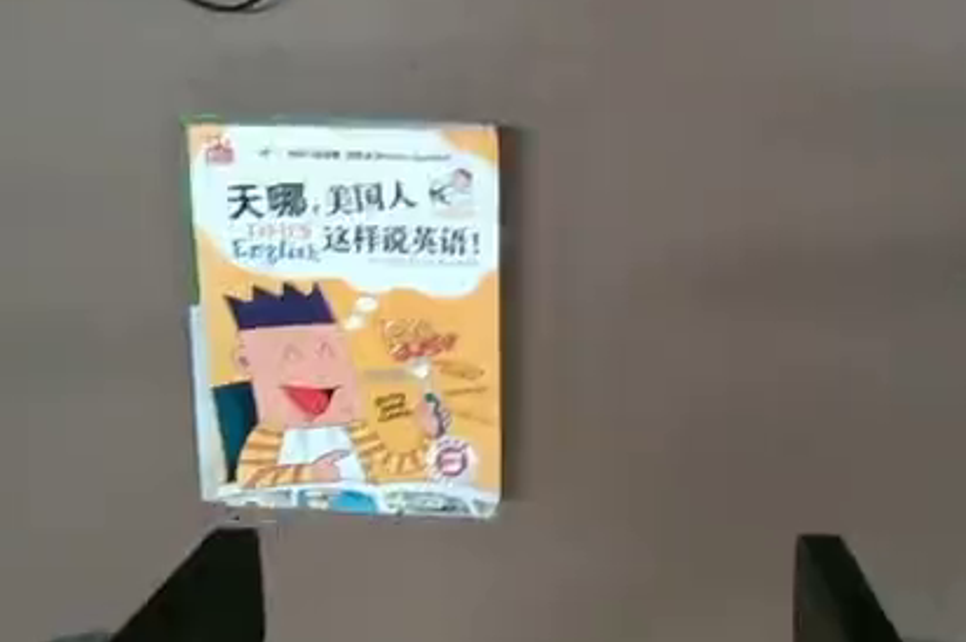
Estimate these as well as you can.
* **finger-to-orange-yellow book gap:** 39.5 cm.
